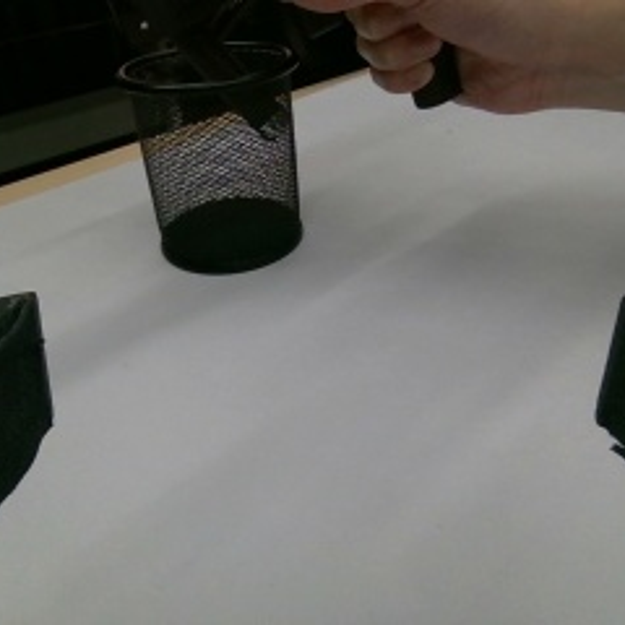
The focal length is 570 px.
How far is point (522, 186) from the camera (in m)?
0.37
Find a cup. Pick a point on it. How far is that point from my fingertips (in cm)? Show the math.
Where the fingertips would meet: pixel (332, 350), depth ~ 11.4 cm
Cup: pixel (217, 126), depth ~ 26.9 cm
Ahead = object depth - fingertip depth = 26.9 - 11.4 = 15.5 cm
Right of the fingertips ~ -4.1 cm
Down from the fingertips ~ -9.6 cm
Total distance = sqrt(ahead**2 + right**2 + down**2) = sqrt(15.5**2 + (-4.1)**2 + (-9.6)**2) = 18.7 cm
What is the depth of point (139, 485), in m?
0.20
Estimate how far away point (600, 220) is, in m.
0.33
